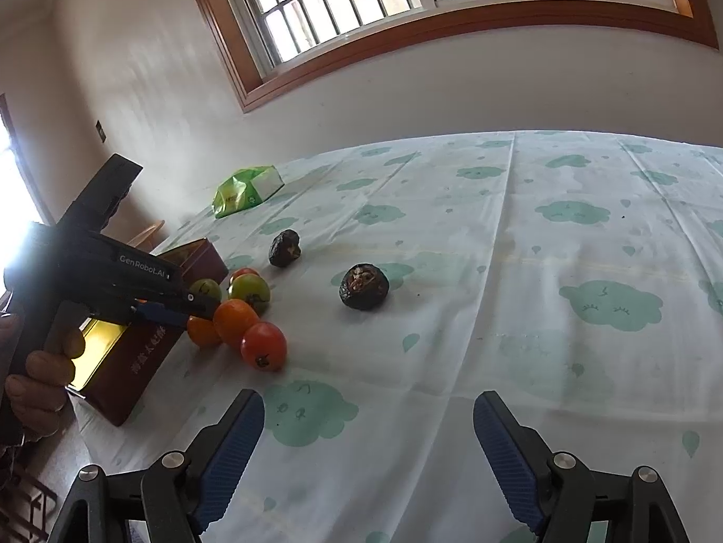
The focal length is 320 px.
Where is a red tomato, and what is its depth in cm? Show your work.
Location: (262, 345)
Endpoints: (263, 321), (263, 370)
Span in pixels = 370 - 321 = 49 px
Physical span ~ 3.2 cm
Distance = focal length * physical span / span in pixels = 320 * 3.2 / 49 = 20.9 cm
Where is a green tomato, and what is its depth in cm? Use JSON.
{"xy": [250, 288], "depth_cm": 25.8}
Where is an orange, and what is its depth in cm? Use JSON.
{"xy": [236, 317], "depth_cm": 22.0}
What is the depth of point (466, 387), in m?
0.157
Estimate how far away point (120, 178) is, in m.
0.165
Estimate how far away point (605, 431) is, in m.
0.109
